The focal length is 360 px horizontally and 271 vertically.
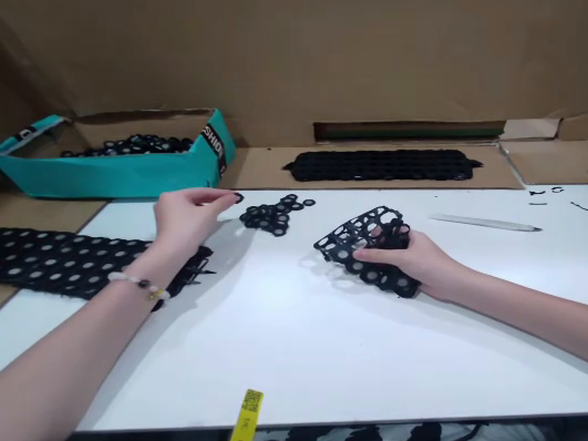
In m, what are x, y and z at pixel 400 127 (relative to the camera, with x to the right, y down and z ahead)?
(0.207, -0.238, 0.672)

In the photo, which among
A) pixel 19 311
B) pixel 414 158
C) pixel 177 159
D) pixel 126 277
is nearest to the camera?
pixel 126 277

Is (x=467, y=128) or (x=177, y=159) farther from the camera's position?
(x=467, y=128)

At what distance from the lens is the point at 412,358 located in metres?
0.303

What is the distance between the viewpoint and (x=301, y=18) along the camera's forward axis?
24.16 inches

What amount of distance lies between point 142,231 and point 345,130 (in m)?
0.424

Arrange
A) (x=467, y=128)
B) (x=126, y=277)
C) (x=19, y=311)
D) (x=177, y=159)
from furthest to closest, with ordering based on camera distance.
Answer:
(x=467, y=128) > (x=177, y=159) > (x=19, y=311) > (x=126, y=277)

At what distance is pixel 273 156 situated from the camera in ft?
2.207

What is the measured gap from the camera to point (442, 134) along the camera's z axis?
68.0 centimetres

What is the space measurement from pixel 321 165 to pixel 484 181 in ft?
0.900

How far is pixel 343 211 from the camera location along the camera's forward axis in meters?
0.518

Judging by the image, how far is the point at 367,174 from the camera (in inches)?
22.76

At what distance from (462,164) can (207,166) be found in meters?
0.407

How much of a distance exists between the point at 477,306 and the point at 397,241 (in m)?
0.118

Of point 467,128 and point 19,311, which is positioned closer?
point 19,311

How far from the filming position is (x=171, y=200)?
0.418 meters

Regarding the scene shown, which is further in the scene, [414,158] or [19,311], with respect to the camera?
[414,158]

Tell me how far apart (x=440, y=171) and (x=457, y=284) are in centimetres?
31.2

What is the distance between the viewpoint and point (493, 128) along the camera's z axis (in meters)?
0.654

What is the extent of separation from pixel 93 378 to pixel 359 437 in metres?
0.231

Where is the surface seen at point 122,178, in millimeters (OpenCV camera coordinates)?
(-235, -77, 563)

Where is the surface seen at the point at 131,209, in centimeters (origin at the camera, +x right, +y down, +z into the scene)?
(-23.6, -2.0, 59.3)

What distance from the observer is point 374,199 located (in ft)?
1.751
